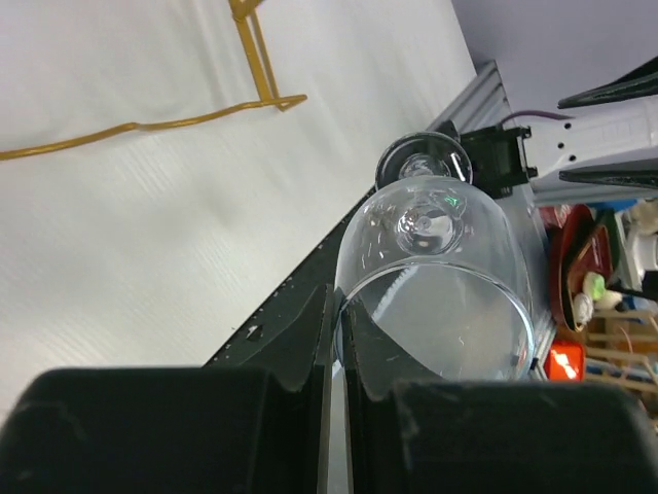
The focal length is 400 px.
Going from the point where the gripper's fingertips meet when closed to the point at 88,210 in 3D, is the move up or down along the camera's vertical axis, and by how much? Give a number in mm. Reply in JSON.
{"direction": "up", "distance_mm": 47}

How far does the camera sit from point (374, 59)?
20.51 inches

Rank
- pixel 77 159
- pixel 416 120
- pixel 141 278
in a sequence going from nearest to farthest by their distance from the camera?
pixel 77 159 → pixel 141 278 → pixel 416 120

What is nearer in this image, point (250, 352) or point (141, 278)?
point (141, 278)

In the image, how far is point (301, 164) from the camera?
0.440 meters

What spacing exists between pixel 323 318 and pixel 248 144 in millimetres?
320

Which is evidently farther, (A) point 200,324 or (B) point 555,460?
(A) point 200,324

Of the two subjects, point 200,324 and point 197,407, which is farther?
point 200,324

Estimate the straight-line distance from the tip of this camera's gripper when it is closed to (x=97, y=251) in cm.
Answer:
24.1

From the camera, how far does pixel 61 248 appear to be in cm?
29.0

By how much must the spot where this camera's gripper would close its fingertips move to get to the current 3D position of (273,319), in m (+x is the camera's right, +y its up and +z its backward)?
(-0.062, -0.054, -0.261)

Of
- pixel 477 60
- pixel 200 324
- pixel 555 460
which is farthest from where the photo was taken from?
pixel 477 60

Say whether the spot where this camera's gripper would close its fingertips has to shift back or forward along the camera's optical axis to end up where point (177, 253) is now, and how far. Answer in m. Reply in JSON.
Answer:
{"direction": "forward", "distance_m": 0.198}

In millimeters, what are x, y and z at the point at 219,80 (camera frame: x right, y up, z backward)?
(-108, 157, -375)

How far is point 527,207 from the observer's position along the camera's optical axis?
2.706 ft

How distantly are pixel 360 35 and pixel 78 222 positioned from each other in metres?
0.393

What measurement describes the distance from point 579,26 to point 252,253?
62.6cm

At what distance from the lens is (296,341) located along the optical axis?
0.094 meters

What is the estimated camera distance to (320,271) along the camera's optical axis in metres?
0.453

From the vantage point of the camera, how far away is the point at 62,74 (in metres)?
0.291

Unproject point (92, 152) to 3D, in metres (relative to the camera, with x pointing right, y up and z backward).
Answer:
(-0.185, 0.072, -0.304)

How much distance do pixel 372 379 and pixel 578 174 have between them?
20.6 centimetres

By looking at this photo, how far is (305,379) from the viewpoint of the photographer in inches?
2.71

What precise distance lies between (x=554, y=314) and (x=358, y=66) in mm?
710

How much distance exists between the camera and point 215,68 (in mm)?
372

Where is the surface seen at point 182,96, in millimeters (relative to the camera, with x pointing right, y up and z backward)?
(-134, 133, -352)

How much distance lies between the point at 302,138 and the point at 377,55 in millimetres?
183
